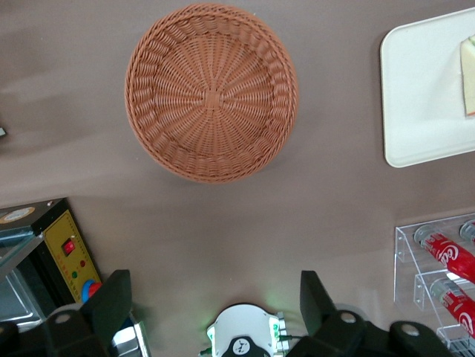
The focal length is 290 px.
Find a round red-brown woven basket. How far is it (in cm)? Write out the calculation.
Pixel: (211, 91)
Edges: (125, 93), (297, 93)
Span in the image = 297 − 125 = 172 px
Real span ≈ 28.8 cm
Distance = focal length × real span ÷ span in the image = 290 × 28.8 ÷ 172 = 48.6 cm
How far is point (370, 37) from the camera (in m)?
0.51
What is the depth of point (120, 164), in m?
0.58
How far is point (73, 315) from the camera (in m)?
0.11
